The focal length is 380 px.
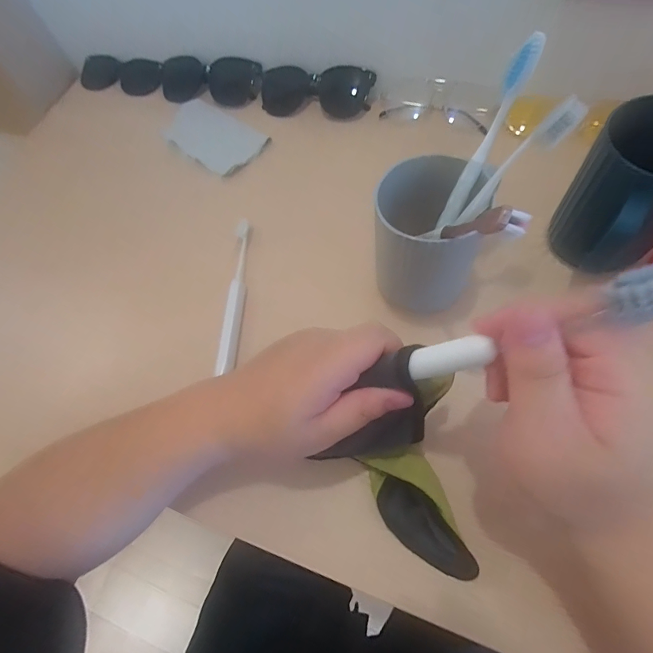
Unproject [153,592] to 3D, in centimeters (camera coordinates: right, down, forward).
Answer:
(-49.8, 76.5, 110.2)

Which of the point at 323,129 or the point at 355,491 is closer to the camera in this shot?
the point at 355,491

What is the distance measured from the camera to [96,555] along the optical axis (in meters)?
0.270

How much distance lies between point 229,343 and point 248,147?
251mm

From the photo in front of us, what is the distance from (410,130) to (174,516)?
4.163 ft

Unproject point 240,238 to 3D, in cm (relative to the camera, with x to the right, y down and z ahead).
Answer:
(-8.6, -8.9, 38.7)

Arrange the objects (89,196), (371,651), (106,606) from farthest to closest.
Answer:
(106,606) → (89,196) → (371,651)

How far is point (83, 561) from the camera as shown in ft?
0.881

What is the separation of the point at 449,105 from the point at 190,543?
131.8 cm

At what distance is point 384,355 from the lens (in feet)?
0.714

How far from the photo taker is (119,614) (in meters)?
1.054

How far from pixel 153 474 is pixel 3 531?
3.74 inches

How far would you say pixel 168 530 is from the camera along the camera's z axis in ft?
3.890

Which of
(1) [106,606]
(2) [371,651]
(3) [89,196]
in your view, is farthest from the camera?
(1) [106,606]

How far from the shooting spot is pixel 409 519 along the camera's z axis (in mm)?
271

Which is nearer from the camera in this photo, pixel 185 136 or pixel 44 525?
pixel 44 525

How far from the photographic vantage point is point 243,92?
1.582ft

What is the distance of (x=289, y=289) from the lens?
1.631 ft

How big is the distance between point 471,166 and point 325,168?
22.9 cm

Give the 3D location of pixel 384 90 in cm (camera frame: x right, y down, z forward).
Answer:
(6.8, -27.9, 45.2)

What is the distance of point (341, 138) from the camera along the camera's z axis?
454mm

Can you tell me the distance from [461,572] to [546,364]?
0.173 m
